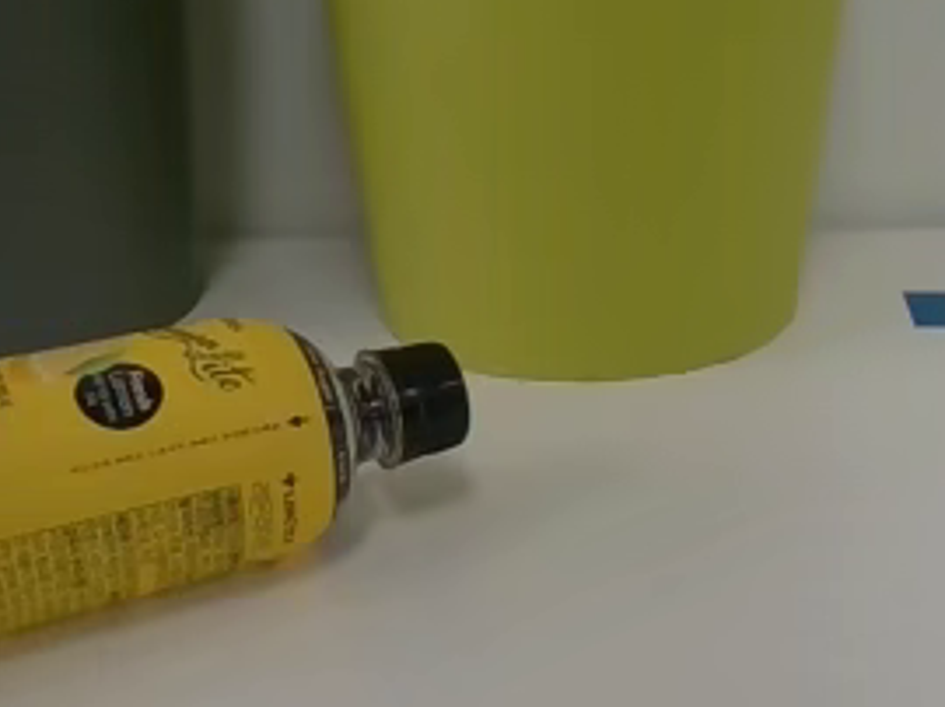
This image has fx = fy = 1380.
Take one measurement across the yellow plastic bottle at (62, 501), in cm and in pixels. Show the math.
Physical size ~ 6.1 cm
Edge pixels: (29, 360), (88, 612)
Size in pixels = sqrt((88 - 29)**2 + (612 - 360)**2) = 259 px
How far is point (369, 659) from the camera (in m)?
0.326
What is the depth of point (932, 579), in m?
0.348
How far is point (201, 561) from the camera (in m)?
0.335
